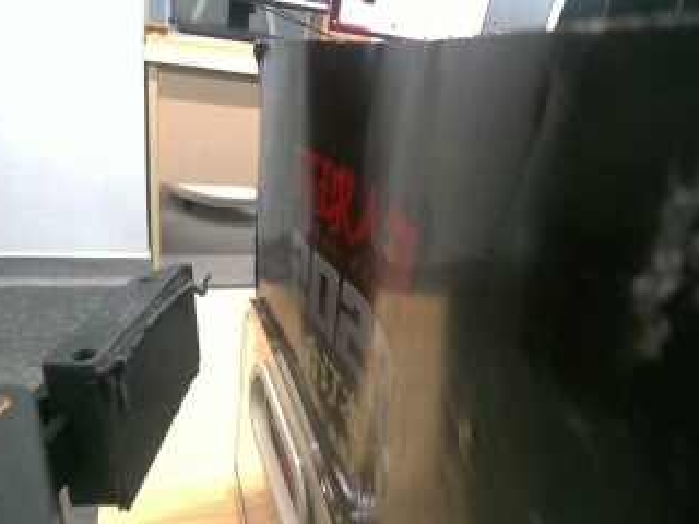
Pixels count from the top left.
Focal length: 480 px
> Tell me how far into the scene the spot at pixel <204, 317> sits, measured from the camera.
roughly 0.44m
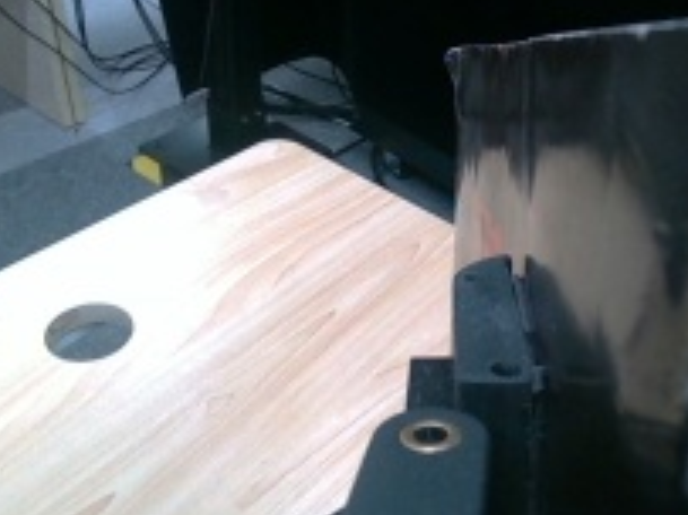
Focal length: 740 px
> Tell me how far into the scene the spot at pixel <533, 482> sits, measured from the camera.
roughly 0.08m
